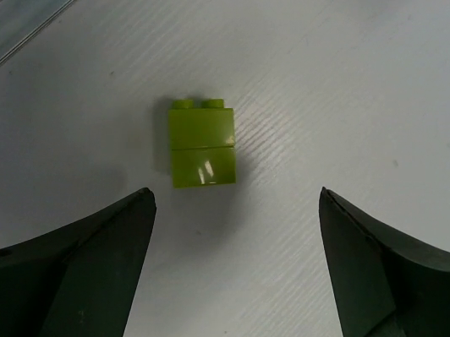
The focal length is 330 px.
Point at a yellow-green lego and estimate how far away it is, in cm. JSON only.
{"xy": [201, 132], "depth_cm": 16.5}
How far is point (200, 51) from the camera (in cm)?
18.9
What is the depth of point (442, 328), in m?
0.06
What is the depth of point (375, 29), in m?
0.22
